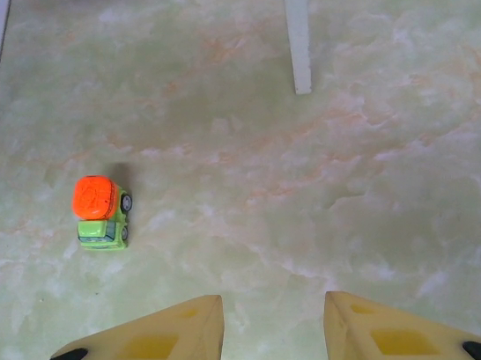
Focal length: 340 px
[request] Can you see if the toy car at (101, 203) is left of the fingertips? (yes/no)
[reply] Yes.
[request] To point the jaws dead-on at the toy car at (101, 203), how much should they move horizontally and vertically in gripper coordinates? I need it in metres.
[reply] 0.111 metres to the left and 0.039 metres down.
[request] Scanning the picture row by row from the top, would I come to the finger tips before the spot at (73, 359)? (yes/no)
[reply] Yes.
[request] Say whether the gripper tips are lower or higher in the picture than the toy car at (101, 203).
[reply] Lower.
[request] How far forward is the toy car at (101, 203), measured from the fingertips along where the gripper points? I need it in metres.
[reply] 0.128 metres.
